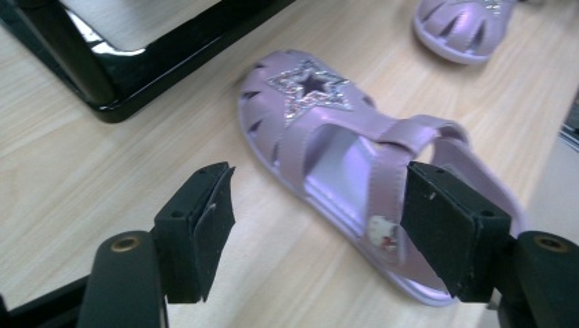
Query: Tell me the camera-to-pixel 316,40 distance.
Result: 0.238 m
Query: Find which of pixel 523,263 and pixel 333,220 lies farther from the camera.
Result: pixel 333,220
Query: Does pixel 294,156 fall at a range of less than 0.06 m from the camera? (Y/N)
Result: N
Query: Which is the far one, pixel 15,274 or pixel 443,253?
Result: pixel 15,274
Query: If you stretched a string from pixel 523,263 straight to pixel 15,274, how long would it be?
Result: 0.207 m
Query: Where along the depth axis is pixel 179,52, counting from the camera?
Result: 0.199 m
